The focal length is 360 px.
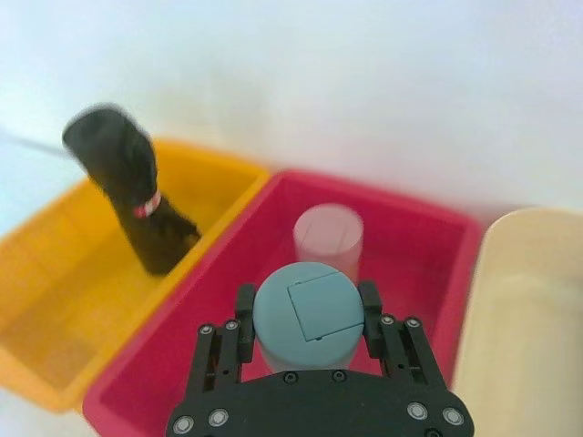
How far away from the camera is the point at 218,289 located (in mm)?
284

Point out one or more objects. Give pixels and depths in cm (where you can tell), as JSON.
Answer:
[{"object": "grey-blue capped container", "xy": [304, 314], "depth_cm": 14.9}, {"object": "clear cup", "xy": [329, 235]}]

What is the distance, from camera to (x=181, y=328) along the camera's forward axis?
0.838 feet

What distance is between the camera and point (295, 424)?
93 millimetres

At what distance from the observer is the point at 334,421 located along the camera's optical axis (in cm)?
9.4

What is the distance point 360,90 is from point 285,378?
0.229m

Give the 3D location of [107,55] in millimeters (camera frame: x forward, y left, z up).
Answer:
(364, 191, 167)

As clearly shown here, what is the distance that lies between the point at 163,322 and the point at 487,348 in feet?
0.785

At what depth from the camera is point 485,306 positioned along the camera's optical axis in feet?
0.958

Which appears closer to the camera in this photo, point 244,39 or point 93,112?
point 93,112

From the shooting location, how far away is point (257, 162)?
0.372 metres

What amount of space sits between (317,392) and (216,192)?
12.24 inches

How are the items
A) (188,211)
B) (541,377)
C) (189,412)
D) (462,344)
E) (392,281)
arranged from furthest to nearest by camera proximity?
(188,211) → (392,281) → (541,377) → (462,344) → (189,412)

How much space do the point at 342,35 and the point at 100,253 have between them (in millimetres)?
318

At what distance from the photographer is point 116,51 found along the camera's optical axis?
35.3 cm

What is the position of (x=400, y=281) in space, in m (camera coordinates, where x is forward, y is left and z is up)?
(0.316, -0.095, -0.056)

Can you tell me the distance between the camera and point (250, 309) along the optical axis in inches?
5.91

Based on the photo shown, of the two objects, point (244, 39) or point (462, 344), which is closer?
point (462, 344)
